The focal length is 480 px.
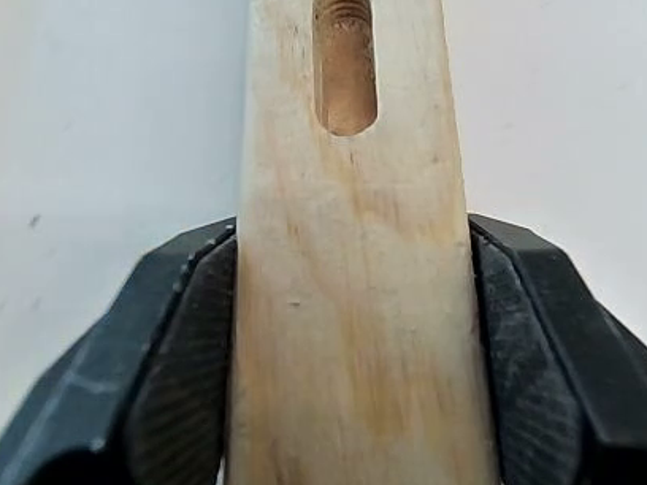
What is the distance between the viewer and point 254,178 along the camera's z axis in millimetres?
87

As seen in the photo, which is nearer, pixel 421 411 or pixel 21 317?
pixel 421 411

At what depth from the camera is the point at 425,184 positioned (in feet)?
0.276

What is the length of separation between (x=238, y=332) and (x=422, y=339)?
3.0 centimetres

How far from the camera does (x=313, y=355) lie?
79 millimetres

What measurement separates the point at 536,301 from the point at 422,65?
0.169 ft

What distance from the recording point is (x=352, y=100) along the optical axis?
98 mm

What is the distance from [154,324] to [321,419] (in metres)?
0.029

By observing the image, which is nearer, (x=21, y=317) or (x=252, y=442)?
(x=252, y=442)

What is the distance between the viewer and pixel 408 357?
7.7cm

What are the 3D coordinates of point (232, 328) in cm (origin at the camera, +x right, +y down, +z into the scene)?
(-1.5, 1.4, 8.2)

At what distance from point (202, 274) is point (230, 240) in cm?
1.2

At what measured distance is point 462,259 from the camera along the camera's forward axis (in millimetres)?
80

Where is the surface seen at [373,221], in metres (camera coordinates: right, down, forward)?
(0.009, -0.004, 0.082)

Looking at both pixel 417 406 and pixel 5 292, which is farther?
pixel 5 292

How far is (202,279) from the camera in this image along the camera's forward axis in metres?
0.074

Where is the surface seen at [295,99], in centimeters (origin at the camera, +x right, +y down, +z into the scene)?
(-0.5, -2.7, 9.0)

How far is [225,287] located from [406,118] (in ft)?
0.146

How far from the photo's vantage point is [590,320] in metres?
0.060

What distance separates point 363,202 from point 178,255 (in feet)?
0.104

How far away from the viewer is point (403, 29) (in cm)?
9.3
